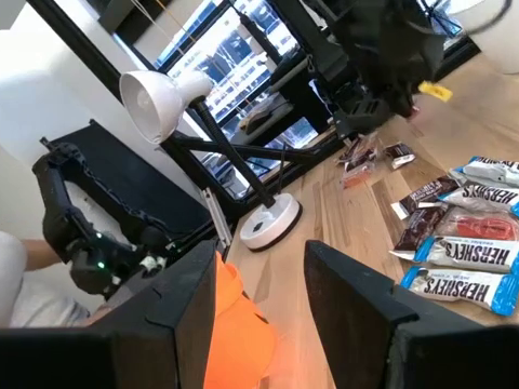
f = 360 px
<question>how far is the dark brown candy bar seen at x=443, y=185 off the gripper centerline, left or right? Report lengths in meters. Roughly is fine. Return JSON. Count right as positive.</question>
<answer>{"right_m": 0.22}</answer>
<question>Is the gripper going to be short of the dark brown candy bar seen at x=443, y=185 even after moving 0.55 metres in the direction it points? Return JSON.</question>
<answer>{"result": false}</answer>
